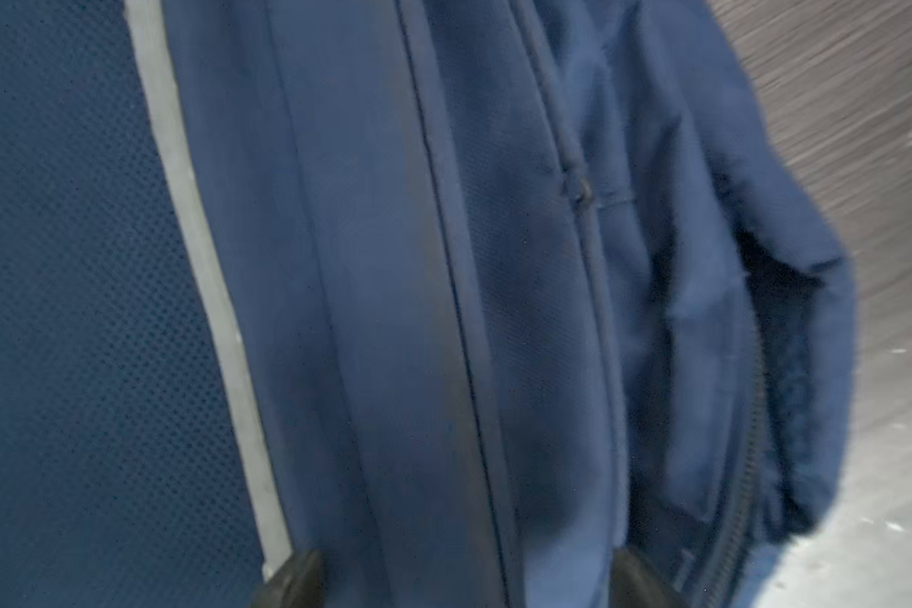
Q1. If the image were flipped top to bottom before planning, on which side, left or right, would the grey reflective strip seen at [144, 12] appear? Return JSON.
A1. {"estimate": "left"}

Q2. Which direction, left or right, would you tug the navy fabric seen at [27, 516] to get it nearer the middle of the image? Return JSON.
A2. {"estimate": "right"}

